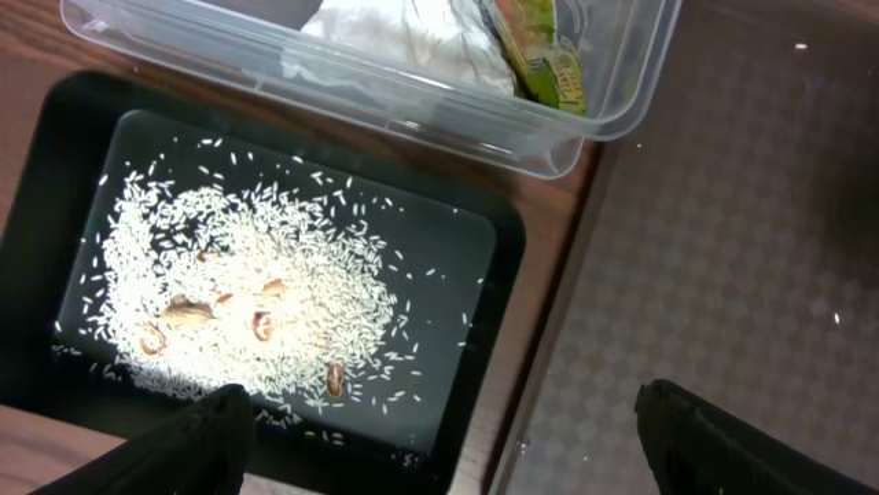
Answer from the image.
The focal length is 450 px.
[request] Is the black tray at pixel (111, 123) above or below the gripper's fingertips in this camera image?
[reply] above
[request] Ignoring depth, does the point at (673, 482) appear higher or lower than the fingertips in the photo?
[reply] lower
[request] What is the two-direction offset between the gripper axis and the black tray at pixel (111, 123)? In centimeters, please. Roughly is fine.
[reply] left: 20cm, up: 2cm
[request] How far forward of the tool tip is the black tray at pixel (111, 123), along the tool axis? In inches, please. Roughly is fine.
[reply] ~8in
